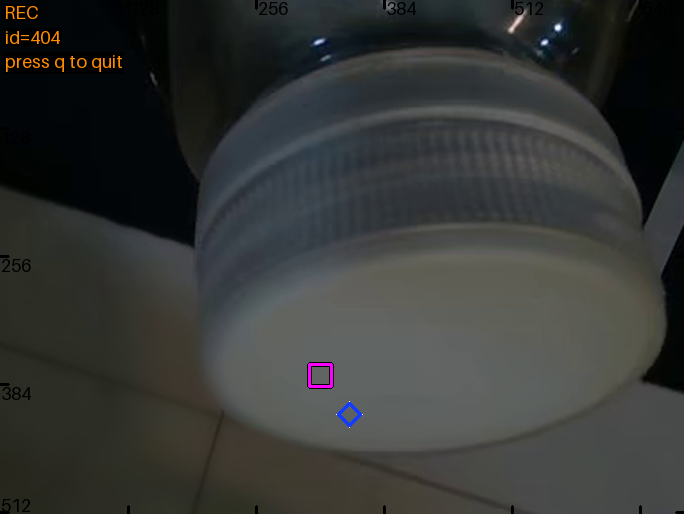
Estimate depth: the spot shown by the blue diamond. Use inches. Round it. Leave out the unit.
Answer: 3
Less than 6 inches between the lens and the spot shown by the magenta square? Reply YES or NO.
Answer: YES
